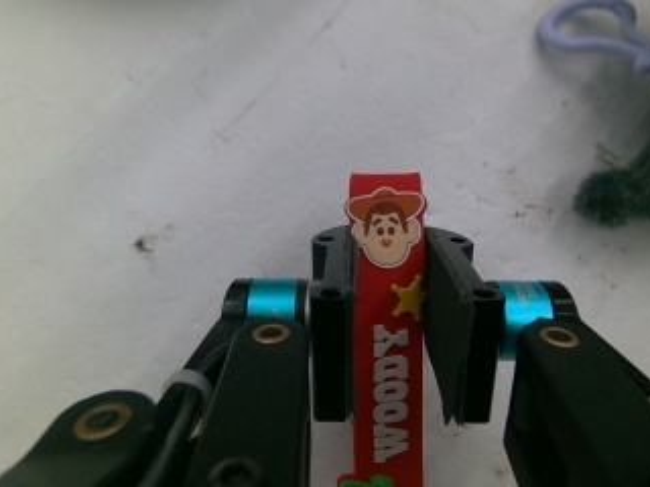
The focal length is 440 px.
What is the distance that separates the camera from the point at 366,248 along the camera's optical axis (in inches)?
3.35

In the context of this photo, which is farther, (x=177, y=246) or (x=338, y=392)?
(x=177, y=246)

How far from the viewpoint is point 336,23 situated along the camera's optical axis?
15.0cm

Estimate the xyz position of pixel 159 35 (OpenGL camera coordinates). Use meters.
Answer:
(-0.056, 0.071, -0.153)

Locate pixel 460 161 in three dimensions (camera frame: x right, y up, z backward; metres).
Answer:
(0.042, 0.026, -0.136)

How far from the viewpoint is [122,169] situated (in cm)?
14.1

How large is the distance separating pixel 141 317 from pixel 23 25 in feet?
0.370

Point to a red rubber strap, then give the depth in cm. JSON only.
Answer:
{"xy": [386, 335], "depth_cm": 8.7}

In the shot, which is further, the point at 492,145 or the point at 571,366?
the point at 492,145

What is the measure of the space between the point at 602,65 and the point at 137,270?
16.3cm

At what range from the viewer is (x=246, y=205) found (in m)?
0.136

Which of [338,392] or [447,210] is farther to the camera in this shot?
[447,210]

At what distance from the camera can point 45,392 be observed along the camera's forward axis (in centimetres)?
12.6

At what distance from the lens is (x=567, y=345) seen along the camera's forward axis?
6.5 cm

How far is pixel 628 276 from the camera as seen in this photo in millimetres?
125

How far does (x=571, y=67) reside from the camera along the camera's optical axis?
5.60 inches

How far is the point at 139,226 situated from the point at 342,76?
0.080 meters

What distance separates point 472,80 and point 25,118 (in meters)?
0.147
